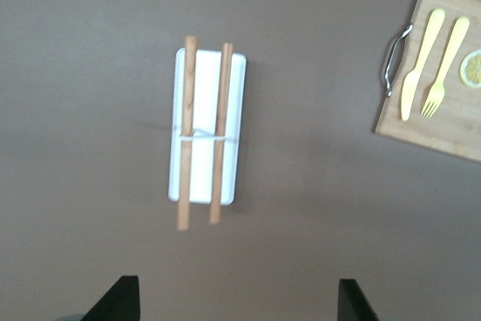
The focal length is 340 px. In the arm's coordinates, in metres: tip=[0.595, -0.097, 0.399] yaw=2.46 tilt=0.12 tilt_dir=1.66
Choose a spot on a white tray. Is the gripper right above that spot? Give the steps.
White tray: at (208, 59)
Going straight down, the gripper lands at: (234, 167)
Error right in the picture ~ -0.034 m
Error up in the picture ~ 0.169 m
Picture right, in the arm's axes = (cos(yaw), sin(yaw)) = (cos(2.46), sin(2.46)) = (-0.777, 0.630)
Picture up, in the arm's axes = (-sin(yaw), cos(yaw)) = (-0.630, -0.777)
Move = error right * picture right + error up * picture up = -0.034 * (-0.777, 0.630) + 0.169 * (-0.630, -0.777) = (-0.080, -0.153) m
Goal = tip + move = (0.595, -0.097) + (-0.080, -0.153) = (0.515, -0.250) m
Distance to move = sqrt((-0.080)**2 + (-0.153)**2) = 0.173 m
Lined up (within 0.02 m)? 0.173 >= 0.02, so no
